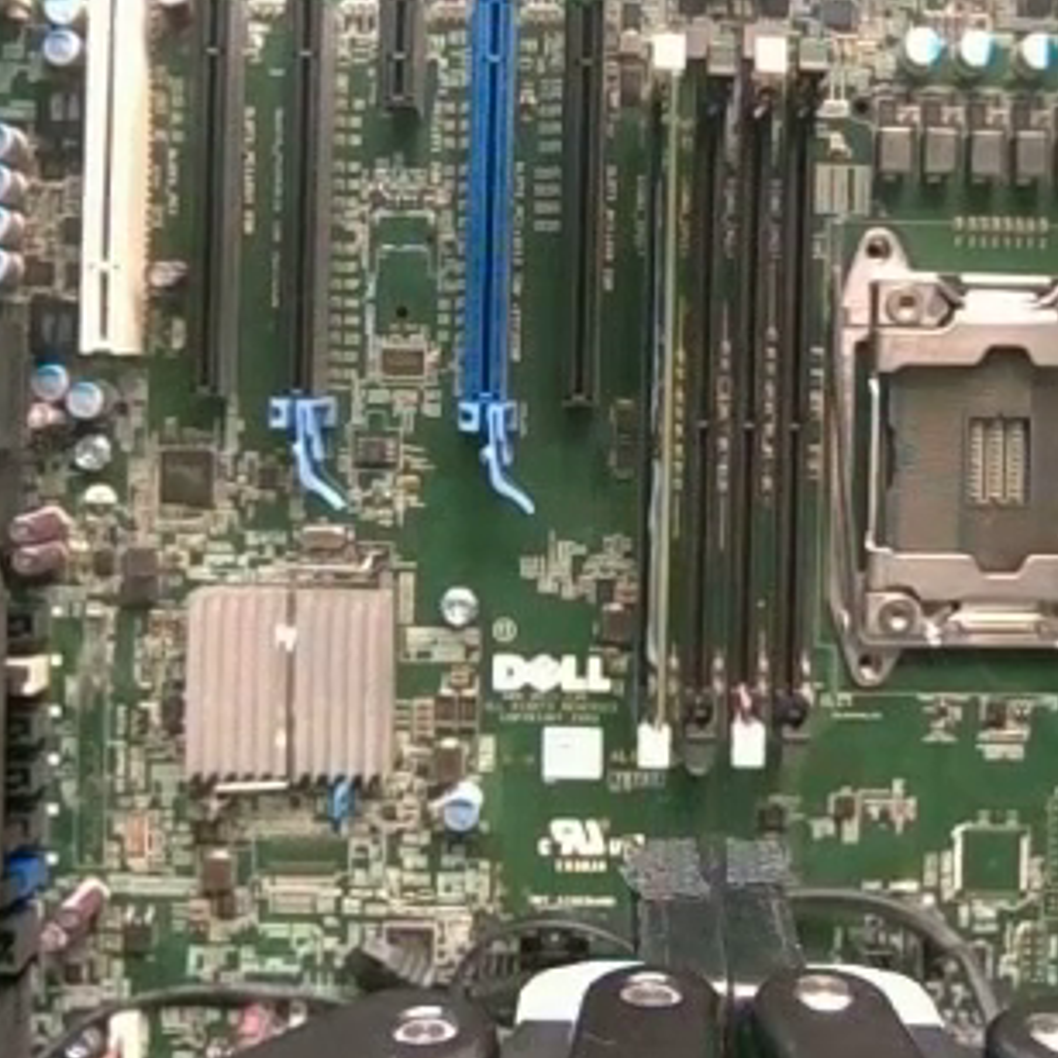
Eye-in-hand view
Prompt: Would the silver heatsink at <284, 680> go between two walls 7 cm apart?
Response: yes

